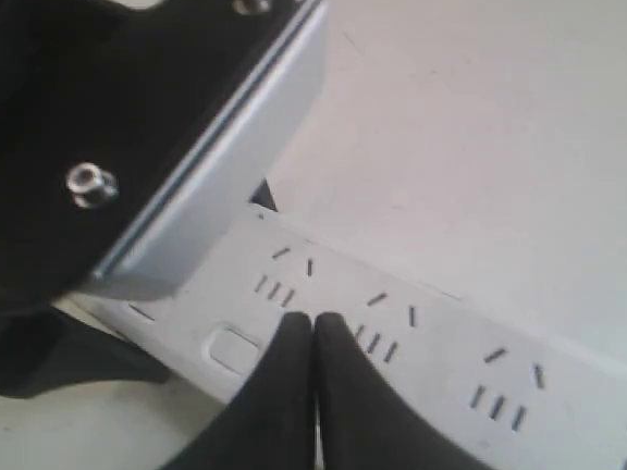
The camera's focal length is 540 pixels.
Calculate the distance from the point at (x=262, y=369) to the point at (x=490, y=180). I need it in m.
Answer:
Roughly 0.172m
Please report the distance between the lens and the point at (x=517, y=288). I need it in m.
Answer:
Roughly 0.208m
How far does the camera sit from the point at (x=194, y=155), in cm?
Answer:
Roughly 8.4cm
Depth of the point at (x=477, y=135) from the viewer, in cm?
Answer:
Roughly 24.9cm
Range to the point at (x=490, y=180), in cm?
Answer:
Roughly 23.5cm
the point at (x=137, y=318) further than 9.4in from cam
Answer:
No
